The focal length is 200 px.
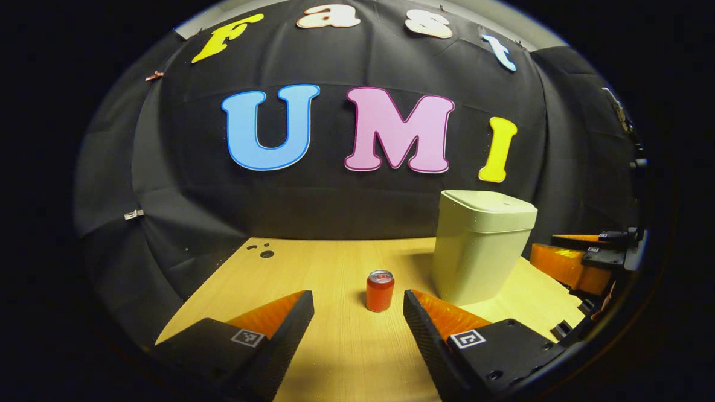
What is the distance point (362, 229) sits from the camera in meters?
0.721

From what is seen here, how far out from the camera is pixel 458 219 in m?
0.361

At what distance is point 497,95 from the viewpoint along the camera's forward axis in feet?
1.536

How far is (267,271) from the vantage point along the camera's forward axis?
1.701 ft

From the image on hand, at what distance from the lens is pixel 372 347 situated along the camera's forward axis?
10.81 inches

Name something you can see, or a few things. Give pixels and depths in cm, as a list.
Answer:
- pop can [379, 291]: 36.6 cm

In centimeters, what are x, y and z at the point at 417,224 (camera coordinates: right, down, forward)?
(22.7, 10.1, 70.2)

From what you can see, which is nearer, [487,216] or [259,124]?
[487,216]

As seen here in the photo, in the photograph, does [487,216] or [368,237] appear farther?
[368,237]

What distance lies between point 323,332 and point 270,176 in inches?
21.90

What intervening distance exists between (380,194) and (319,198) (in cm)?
21.3

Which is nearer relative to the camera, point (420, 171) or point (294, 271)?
point (294, 271)

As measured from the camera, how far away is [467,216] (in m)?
0.318

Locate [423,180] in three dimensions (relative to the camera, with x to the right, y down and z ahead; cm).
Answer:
(22.7, -8.0, 63.6)

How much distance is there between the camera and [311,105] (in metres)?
0.528

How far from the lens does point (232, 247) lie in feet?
2.302

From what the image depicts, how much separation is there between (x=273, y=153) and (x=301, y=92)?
0.803ft

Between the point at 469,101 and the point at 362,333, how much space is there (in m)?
0.822
